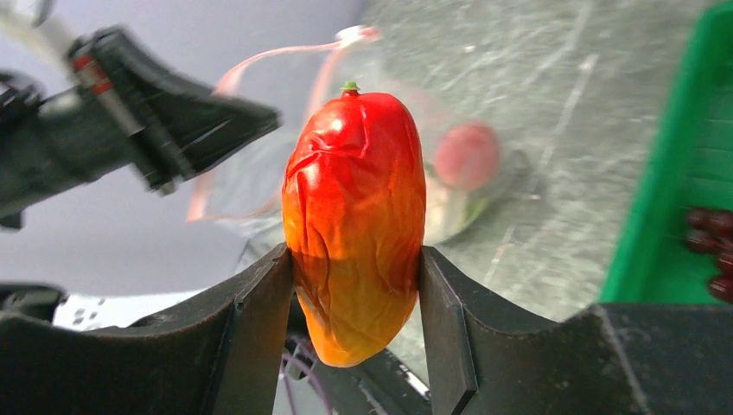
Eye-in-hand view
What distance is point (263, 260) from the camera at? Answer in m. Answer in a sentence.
The z-distance from the camera to point (263, 260) is 0.122 meters.

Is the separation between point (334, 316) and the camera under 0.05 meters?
No.

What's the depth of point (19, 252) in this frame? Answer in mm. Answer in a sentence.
Measured from the camera, point (19, 252) is 583 millimeters away.

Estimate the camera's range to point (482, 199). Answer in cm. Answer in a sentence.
Point (482, 199) sits 43.9 centimeters from the camera.

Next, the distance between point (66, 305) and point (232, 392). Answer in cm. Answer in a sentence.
A straight line from point (66, 305) to point (232, 392) would be 48.6 centimeters long.

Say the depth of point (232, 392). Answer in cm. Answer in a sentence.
The z-distance from the camera to point (232, 392) is 8.1 centimeters.

